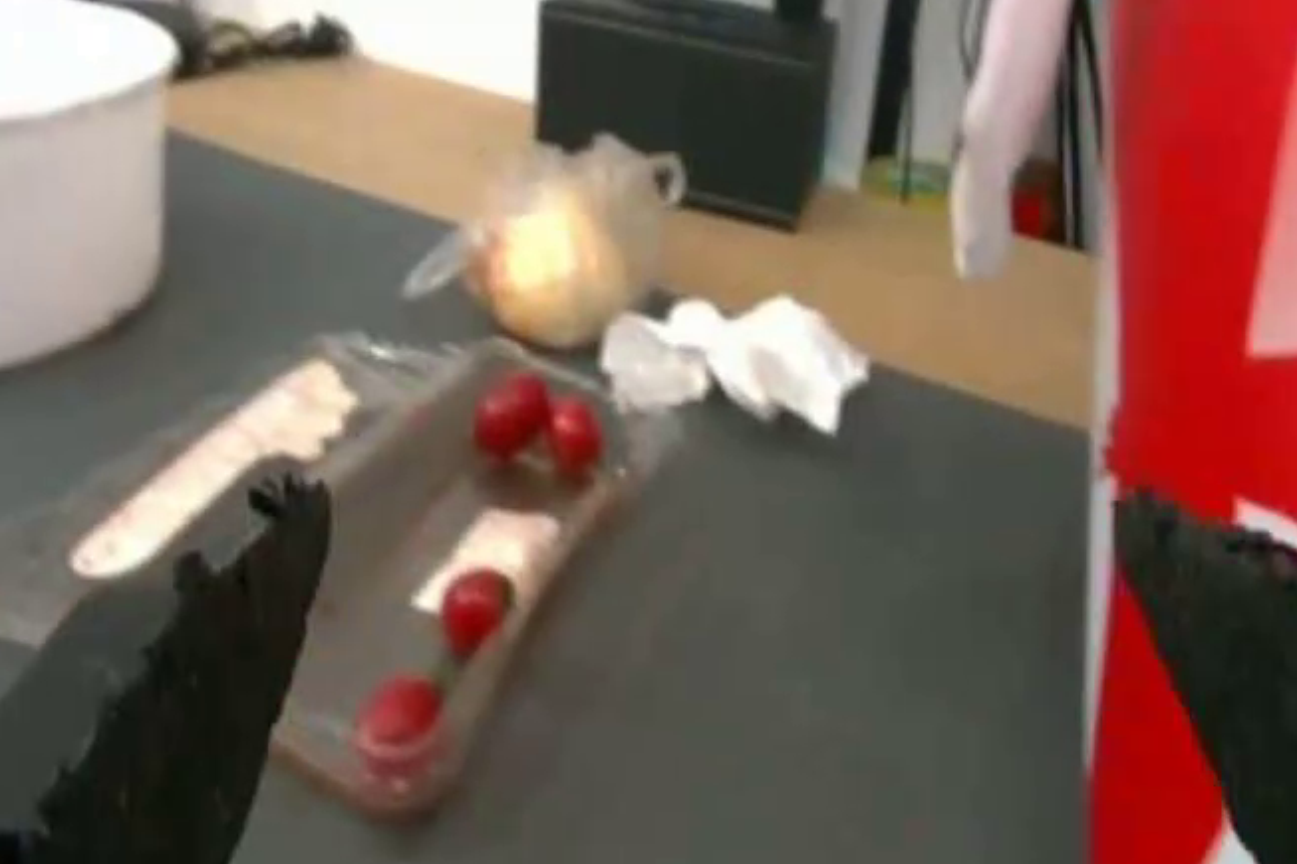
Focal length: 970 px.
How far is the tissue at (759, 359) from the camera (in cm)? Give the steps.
True size ≈ 13.5 cm
Edges: (604, 339), (866, 373)
Size in the image = √((866 - 604)² + (373 - 339)²) = 264 px
Distance from the camera = focal length × true size / size in the image = 970 × 13.5 / 264 = 49.6 cm
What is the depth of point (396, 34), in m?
0.95
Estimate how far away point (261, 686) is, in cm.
10.2
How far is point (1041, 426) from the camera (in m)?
0.49
